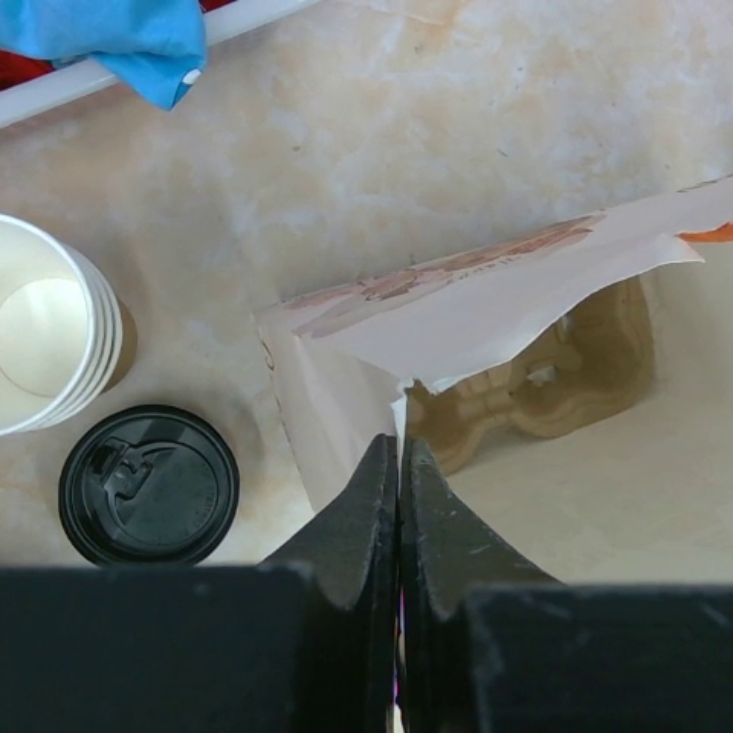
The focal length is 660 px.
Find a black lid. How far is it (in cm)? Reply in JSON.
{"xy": [148, 474], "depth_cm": 36.4}
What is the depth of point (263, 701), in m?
0.030
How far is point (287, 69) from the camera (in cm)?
40.0
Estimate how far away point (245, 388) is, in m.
0.395
